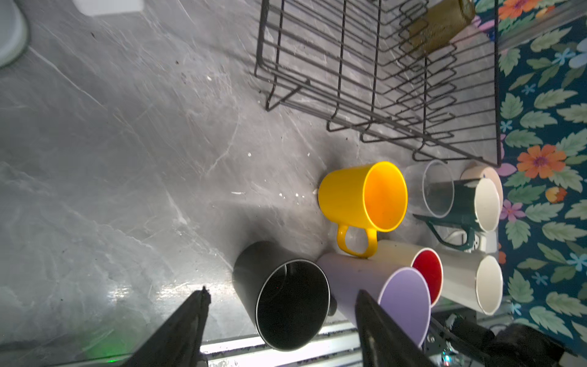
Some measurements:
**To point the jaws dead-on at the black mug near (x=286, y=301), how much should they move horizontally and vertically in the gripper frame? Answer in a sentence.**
It's 0.9 cm right and 16.0 cm down in the gripper's frame.

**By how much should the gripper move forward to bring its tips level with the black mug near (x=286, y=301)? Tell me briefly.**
11.6 cm or so.

